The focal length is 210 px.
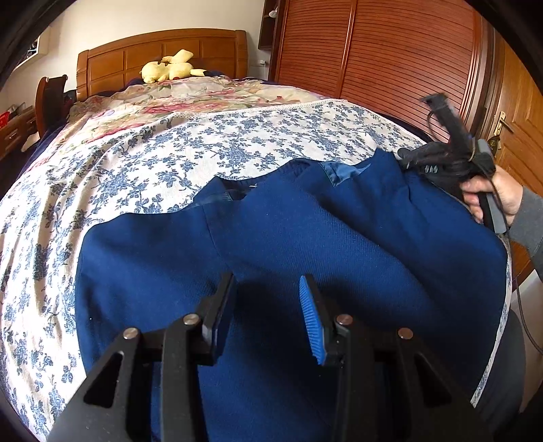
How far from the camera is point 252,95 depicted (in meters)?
0.86

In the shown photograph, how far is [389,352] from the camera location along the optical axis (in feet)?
0.20

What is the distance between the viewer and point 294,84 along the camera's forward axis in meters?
1.23

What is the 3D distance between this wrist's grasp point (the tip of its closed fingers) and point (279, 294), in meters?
0.02

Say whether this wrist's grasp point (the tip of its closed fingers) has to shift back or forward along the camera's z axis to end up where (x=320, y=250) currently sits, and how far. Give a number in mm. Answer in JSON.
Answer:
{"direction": "forward", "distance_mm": 36}

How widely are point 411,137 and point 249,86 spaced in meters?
0.99

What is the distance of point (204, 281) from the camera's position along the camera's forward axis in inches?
5.47

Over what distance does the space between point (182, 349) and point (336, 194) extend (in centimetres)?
24.7

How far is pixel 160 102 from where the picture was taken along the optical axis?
80.6cm

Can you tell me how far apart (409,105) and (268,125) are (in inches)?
26.72

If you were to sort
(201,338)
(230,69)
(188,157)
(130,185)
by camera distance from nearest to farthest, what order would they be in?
(201,338), (130,185), (188,157), (230,69)

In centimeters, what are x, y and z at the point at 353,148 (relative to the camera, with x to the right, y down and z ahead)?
(20.8, -19.3, 46.0)

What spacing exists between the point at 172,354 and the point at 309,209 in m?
0.16

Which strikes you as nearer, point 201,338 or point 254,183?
point 201,338

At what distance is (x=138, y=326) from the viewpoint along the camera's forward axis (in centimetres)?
10.4

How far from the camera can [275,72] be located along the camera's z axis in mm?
1313

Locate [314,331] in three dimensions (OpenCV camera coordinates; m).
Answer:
(0.020, 0.045, 0.081)

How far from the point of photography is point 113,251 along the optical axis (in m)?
0.14

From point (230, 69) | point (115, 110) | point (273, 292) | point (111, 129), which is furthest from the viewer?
point (230, 69)

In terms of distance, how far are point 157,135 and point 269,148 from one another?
28.8cm

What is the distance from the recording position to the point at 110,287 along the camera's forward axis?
118mm

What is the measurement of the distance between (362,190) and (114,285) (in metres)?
0.30

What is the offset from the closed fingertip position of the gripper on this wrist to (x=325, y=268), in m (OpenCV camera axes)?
(0.045, -0.002, 0.027)

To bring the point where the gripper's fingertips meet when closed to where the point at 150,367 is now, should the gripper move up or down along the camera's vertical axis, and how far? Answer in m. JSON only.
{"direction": "down", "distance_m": 0.020}

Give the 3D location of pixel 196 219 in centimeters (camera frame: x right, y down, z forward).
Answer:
(-7.0, -0.7, 19.5)

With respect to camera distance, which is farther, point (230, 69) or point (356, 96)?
point (230, 69)

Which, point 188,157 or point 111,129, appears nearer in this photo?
point 188,157
